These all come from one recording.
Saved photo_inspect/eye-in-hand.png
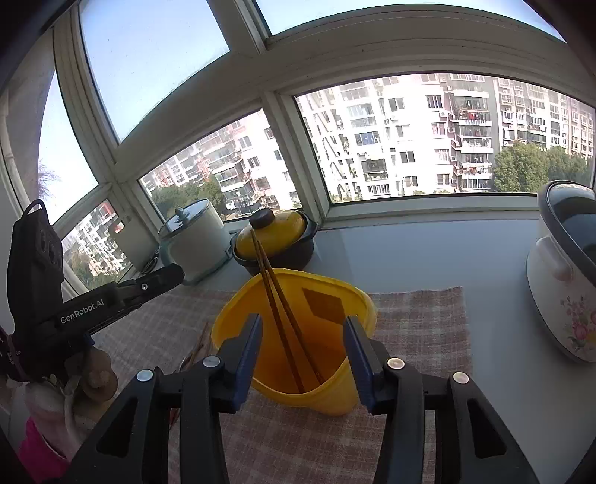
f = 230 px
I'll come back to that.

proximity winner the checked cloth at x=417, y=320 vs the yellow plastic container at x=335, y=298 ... yellow plastic container
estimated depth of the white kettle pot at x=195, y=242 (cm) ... 50
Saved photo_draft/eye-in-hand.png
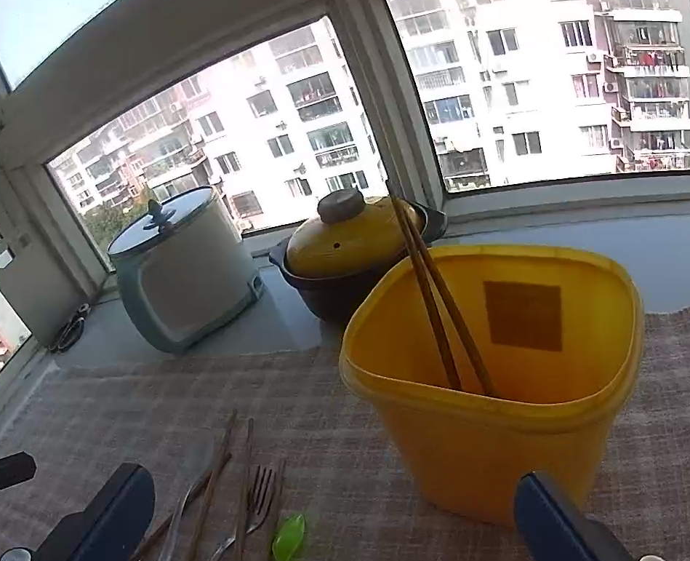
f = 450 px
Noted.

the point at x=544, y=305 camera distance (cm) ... 25
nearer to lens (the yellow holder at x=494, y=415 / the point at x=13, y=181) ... yellow holder at x=494, y=415
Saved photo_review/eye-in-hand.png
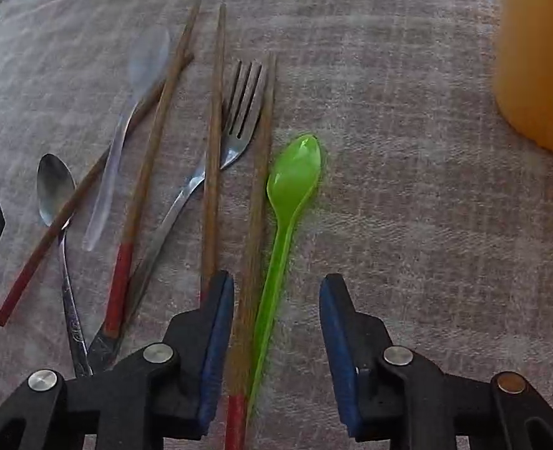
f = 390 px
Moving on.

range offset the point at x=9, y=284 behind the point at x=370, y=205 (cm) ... 6
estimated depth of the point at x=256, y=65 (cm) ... 20
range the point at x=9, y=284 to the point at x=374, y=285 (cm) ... 23
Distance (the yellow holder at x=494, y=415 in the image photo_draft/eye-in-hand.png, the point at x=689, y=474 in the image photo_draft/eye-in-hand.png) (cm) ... 19
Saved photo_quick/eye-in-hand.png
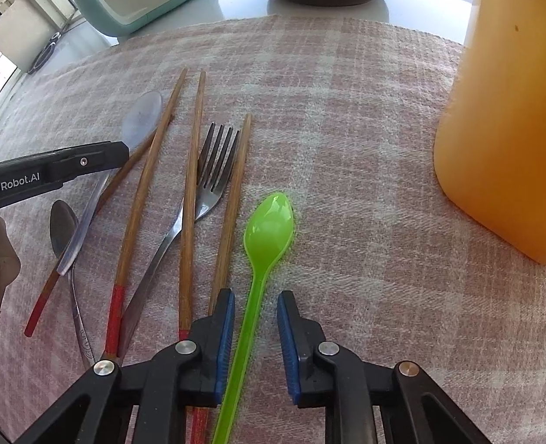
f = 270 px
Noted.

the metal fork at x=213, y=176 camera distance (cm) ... 15
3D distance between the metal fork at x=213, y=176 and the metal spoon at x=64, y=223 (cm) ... 12
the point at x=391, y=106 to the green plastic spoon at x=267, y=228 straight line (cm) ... 11
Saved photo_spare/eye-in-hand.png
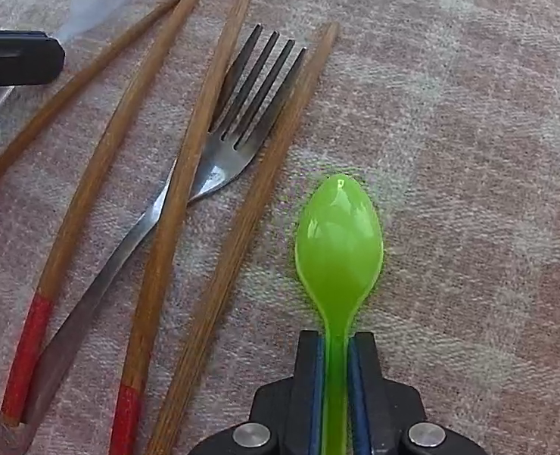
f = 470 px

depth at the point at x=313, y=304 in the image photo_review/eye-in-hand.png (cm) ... 16
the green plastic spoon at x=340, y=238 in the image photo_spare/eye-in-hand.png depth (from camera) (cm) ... 13
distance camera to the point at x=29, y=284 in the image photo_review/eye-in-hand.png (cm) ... 21
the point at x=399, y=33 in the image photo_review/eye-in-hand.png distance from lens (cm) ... 18
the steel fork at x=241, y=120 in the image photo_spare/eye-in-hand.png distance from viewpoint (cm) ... 15
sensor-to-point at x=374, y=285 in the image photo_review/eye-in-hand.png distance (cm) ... 15
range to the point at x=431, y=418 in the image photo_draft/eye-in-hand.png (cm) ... 18
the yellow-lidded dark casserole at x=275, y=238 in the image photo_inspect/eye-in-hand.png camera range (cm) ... 41
